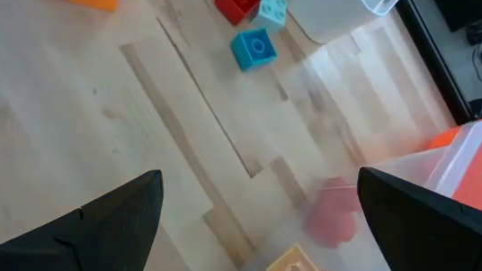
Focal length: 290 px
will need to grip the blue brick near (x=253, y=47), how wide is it Roughly 3.7 centimetres.
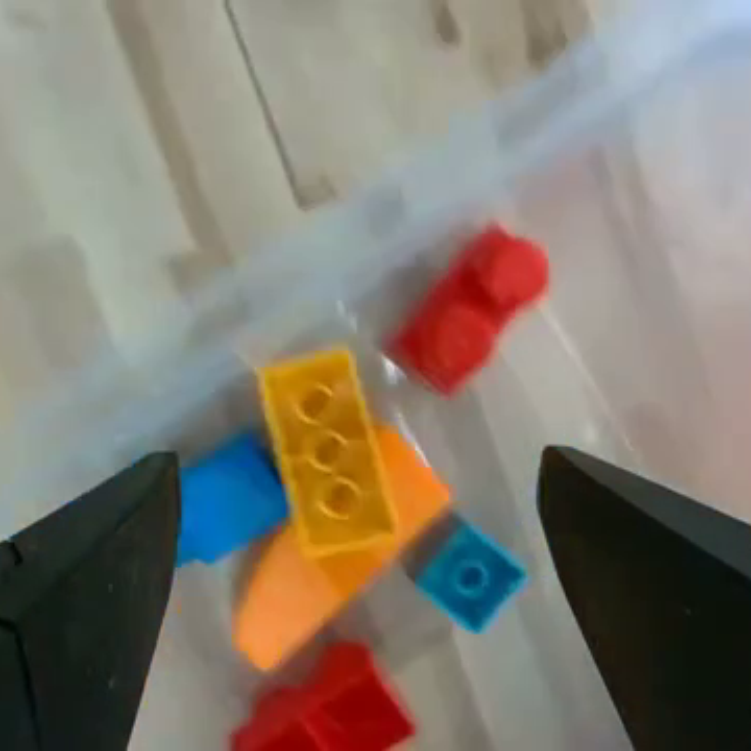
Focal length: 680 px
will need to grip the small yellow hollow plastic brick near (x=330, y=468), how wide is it Roughly 3.4 centimetres.
